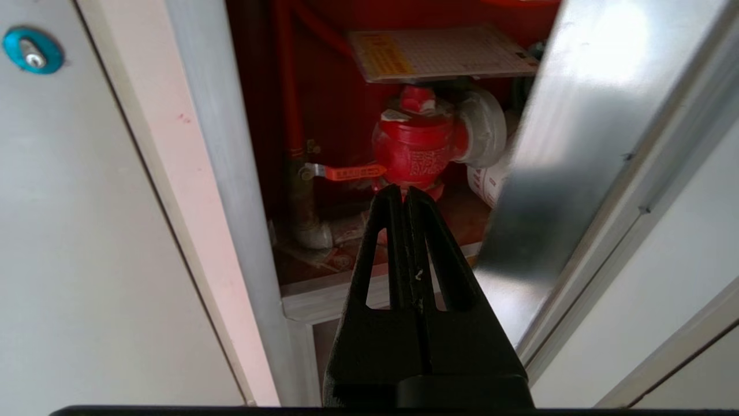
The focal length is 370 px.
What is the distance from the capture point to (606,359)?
83.5 cm

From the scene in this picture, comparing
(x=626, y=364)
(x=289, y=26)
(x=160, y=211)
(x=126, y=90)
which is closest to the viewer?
(x=289, y=26)

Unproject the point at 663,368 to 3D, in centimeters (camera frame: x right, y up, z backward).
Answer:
(55.8, -30.6, -70.0)

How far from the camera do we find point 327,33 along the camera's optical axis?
0.430 m

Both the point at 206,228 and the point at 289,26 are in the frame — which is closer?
the point at 289,26

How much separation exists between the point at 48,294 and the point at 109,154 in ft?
1.022

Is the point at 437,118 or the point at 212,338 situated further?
the point at 212,338

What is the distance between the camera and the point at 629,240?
0.692 meters

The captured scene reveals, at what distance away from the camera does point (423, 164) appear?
0.466 metres

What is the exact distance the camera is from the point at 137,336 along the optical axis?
774mm

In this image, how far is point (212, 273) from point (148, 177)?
20.7 centimetres

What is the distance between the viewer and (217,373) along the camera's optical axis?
0.948 meters

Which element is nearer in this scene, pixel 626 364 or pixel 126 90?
pixel 126 90

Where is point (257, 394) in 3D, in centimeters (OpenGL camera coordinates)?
(-30.4, -51.2, -101.8)

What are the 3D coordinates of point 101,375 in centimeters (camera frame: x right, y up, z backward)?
(-58.5, -36.9, -81.6)

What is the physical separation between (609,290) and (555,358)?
309 mm

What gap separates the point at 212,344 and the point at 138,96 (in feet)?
1.996

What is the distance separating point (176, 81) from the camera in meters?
0.465

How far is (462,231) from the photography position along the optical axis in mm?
585

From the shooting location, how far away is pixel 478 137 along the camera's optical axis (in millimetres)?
486

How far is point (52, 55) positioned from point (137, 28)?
107 millimetres

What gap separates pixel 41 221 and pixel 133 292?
202 mm

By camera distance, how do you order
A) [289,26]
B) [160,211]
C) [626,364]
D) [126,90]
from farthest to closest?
[626,364] → [160,211] → [126,90] → [289,26]
